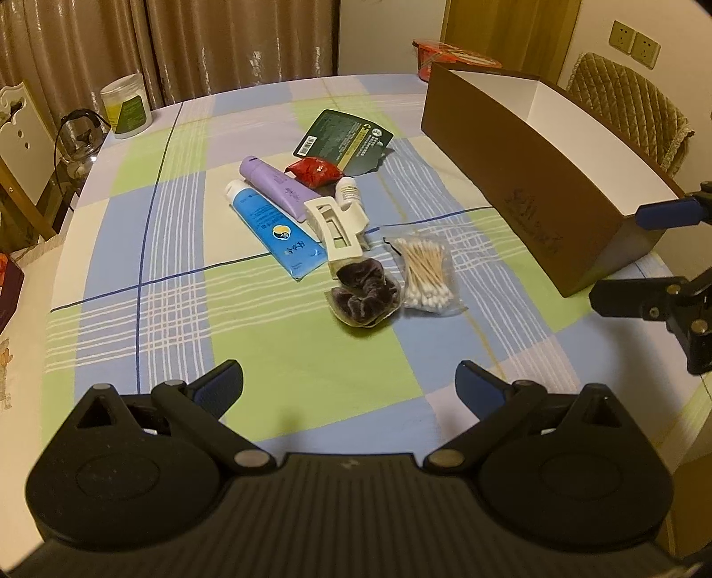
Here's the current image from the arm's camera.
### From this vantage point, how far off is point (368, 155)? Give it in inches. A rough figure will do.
16 in

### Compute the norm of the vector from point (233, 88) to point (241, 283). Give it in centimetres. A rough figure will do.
146 cm

